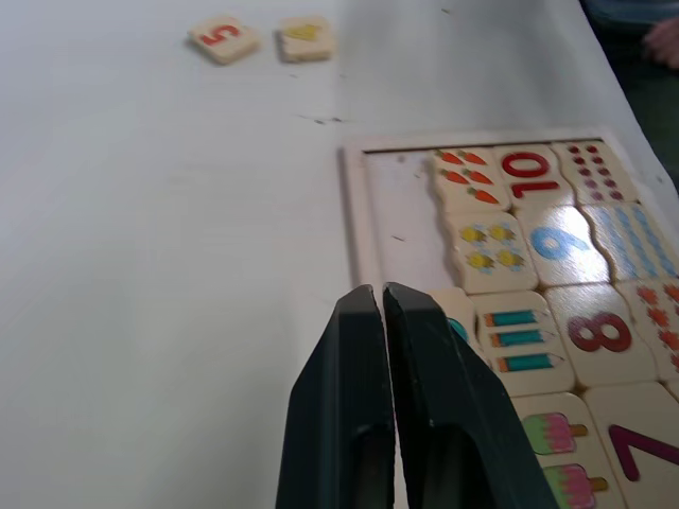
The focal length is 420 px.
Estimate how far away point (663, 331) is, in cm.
14.1
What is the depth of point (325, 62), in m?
0.229
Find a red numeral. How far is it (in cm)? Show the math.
Location: (578, 323)
Opposite edges: (567, 330), (630, 333)
Apparent span = √((630 − 567)² + (333 − 330)²) = 63 px
Real span ≈ 2.2 cm
Depth = focal length × real span ÷ apparent span = 420 × 2.2 ÷ 63 = 14.7 cm
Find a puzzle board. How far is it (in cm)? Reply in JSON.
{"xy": [534, 233], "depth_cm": 16.2}
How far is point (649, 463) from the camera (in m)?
0.119
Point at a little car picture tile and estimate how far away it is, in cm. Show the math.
Location: (491, 255)
Opposite edges: (455, 260), (526, 245)
Apparent span = √((526 − 455)² + (260 − 245)²) = 73 px
Real span ≈ 2.9 cm
Depth = focal length × real span ÷ apparent span = 420 × 2.9 ÷ 73 = 16.7 cm
